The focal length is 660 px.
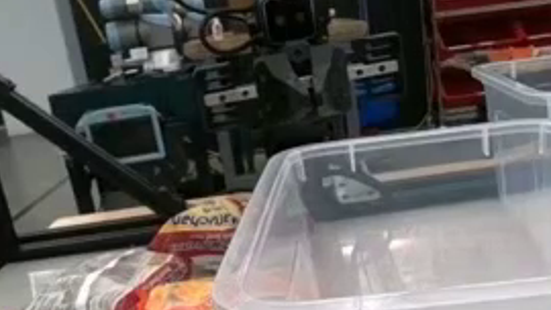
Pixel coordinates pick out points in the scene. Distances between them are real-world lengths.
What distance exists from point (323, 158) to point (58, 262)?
437 mm

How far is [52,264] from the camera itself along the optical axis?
741mm

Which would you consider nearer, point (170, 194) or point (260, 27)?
point (260, 27)

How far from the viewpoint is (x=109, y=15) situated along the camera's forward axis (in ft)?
9.339

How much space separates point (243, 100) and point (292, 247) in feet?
0.842

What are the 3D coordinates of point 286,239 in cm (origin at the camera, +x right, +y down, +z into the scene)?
(0.6, 4.3, 33.0)

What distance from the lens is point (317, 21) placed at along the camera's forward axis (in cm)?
58.7

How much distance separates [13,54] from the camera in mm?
4842

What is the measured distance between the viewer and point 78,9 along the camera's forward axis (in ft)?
15.639

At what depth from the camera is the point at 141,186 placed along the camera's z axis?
0.743 metres

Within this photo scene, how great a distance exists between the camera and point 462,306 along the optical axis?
0.189 meters

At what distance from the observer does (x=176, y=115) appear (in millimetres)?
2834

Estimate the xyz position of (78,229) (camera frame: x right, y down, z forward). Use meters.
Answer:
(-0.236, 0.091, 0.806)

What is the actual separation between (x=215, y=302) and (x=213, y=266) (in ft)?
1.385

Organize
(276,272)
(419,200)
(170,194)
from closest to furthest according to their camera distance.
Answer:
(276,272)
(419,200)
(170,194)

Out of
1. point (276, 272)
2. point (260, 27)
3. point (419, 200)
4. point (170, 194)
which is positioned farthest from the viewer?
point (170, 194)

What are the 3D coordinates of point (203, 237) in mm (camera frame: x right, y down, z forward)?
(-67, 78, 618)

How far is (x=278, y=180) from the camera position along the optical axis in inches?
14.27

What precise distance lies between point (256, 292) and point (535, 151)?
25.2 cm

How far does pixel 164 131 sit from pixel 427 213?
2.405 m

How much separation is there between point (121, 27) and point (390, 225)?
2.584m

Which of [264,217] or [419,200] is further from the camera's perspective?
[419,200]

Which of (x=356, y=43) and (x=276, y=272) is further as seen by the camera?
(x=356, y=43)
